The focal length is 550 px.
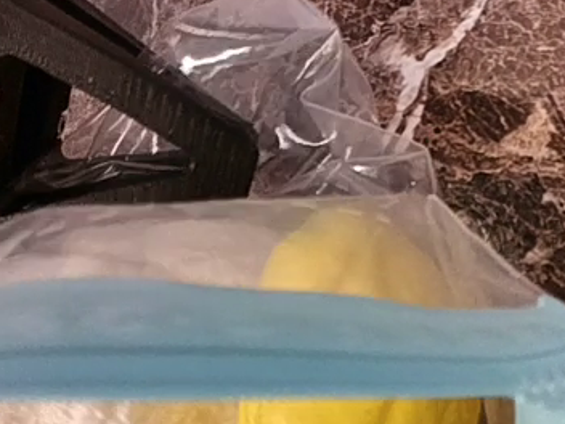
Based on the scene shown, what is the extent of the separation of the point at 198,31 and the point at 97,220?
0.118 m

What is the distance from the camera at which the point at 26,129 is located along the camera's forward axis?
5.32 inches

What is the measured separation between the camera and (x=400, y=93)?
0.491ft

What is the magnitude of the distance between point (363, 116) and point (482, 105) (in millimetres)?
35

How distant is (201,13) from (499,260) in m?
0.165

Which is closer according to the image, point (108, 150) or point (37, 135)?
point (37, 135)

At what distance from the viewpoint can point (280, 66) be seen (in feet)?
0.593

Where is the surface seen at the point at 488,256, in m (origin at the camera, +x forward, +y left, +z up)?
(0.120, -0.048, -0.010)

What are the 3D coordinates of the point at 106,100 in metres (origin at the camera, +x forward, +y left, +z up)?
(0.118, 0.039, 0.025)

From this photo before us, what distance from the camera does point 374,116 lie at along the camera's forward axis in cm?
15.2

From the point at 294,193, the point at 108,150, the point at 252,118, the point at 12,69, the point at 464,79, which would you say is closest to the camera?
the point at 12,69

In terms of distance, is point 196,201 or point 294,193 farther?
point 294,193

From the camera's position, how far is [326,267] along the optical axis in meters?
0.082

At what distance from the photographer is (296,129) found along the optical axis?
6.58 inches

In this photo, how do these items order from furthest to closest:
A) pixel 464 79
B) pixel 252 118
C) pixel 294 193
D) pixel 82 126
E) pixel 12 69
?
pixel 82 126 → pixel 252 118 → pixel 294 193 → pixel 464 79 → pixel 12 69

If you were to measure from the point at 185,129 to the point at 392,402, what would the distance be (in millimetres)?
79

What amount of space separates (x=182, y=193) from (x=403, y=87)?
6.8 cm

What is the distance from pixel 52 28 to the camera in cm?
10.8

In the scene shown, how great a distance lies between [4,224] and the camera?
0.404ft

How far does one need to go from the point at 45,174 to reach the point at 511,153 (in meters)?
0.119

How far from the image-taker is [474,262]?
0.121 metres

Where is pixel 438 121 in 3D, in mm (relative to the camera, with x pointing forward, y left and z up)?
(140, -41, 24)

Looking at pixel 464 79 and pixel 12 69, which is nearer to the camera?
pixel 12 69
